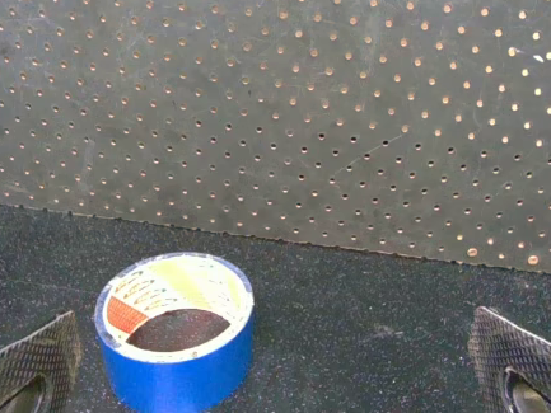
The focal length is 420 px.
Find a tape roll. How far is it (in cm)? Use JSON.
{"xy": [174, 355], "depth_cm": 21.7}
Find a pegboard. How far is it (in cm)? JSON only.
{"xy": [424, 112], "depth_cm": 31.7}
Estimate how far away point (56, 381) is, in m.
0.087
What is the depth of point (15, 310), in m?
0.297
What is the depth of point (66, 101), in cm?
35.7
